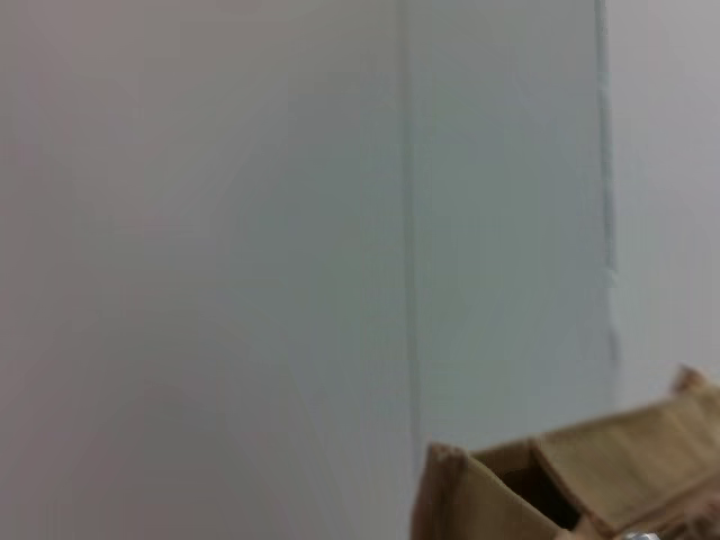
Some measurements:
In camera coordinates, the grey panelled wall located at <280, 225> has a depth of 51.4 cm.
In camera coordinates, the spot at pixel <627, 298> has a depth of 91.1 cm.
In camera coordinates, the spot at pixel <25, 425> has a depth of 39.8 cm.
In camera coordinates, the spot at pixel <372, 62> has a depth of 58.4 cm.
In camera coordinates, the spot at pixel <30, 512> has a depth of 40.3 cm.
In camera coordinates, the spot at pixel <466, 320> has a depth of 69.7 cm.
